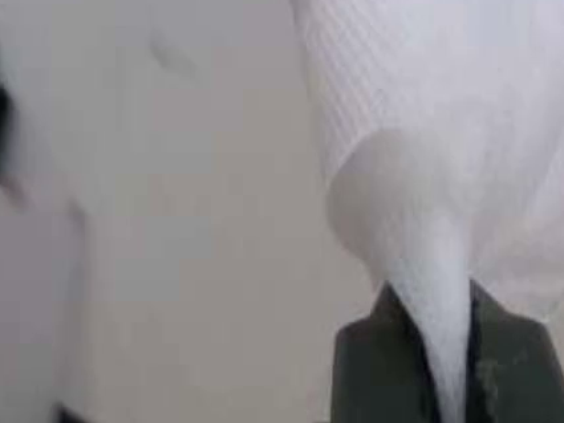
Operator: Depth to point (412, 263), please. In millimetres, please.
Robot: 114 millimeters
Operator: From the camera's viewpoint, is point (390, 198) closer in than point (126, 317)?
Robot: yes
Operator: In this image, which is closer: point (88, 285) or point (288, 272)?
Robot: point (288, 272)
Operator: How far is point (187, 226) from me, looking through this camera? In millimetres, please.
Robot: 1337 millimeters
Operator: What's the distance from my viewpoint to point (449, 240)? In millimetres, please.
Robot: 113 millimeters
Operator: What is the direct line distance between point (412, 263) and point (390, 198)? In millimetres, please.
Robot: 10 millimeters
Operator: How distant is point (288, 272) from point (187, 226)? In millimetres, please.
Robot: 251 millimeters
